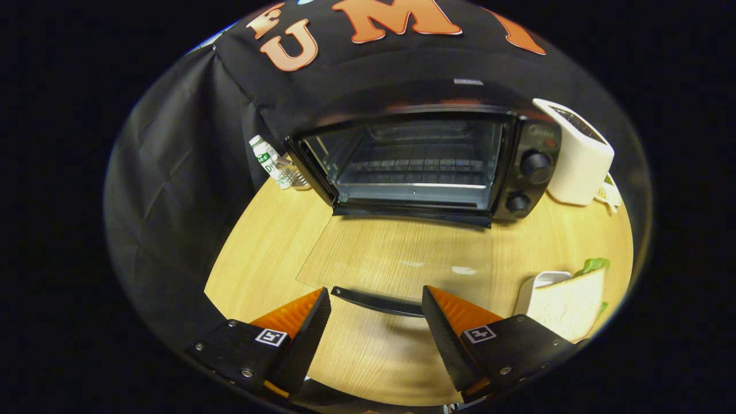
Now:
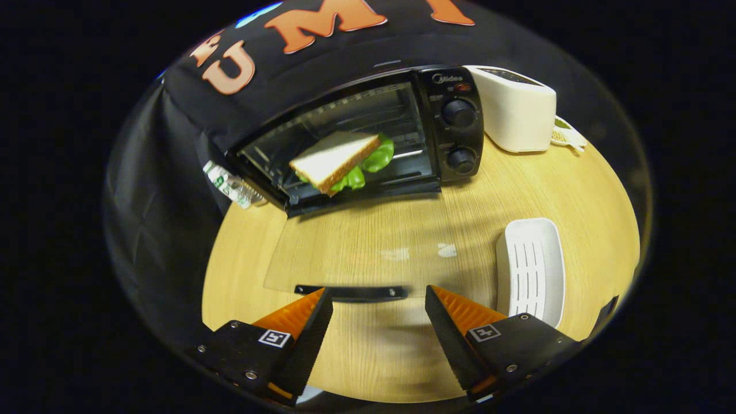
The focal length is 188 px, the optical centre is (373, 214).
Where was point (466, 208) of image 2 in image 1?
[506, 246]
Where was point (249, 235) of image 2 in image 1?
[284, 219]
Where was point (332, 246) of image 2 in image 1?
[373, 253]
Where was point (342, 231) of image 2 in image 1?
[387, 241]
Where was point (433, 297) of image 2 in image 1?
on the gripper
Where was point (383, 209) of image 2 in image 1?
[432, 229]
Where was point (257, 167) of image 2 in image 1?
[316, 158]
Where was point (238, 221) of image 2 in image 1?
[273, 198]
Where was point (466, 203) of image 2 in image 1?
[506, 242]
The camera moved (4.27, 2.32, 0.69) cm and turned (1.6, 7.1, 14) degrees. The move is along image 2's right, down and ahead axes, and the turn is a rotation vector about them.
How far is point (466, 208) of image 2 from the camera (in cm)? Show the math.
Match in image 1: (506, 246)
Lens distortion: too large to triangulate
Estimated depth ≈ 22.3 cm
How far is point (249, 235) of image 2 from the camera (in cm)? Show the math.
Match in image 1: (284, 219)
Lens distortion: too large to triangulate
Estimated depth ≈ 35.7 cm
